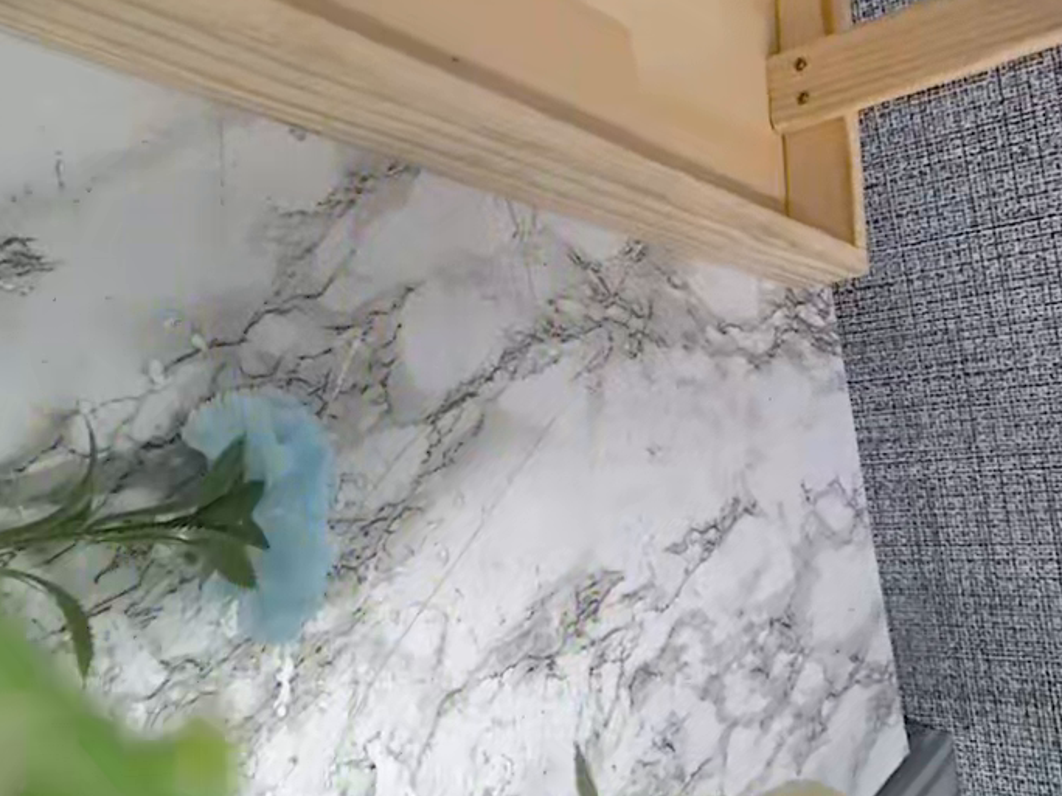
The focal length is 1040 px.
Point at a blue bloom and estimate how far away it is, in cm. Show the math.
Location: (281, 436)
Opposite edges: (242, 393), (310, 615)
Span in pixels = √((310 − 242)² + (615 − 393)²) = 232 px
Real span ≈ 6.6 cm
Depth = focal length × real span ÷ span in pixels = 1040 × 6.6 ÷ 232 = 29.6 cm
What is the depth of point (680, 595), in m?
0.543
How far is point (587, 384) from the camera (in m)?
0.504
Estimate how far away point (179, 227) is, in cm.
34.7
